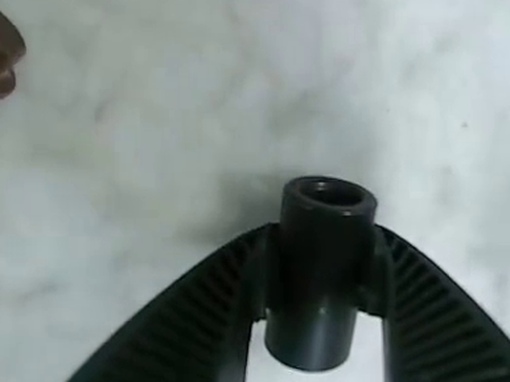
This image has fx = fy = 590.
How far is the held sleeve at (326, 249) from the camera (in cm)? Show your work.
Actual span ≈ 3.7 cm
Opposite edges: (323, 371), (328, 178)
Apparent span = sqrt((328 - 323)^2 + (371 - 178)^2) = 193 px
Depth = focal length * actual span / apparent span = 590 * 3.7 / 193 = 11.3 cm
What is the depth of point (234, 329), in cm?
9.6
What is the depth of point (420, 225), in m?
0.123
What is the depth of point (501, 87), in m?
0.119
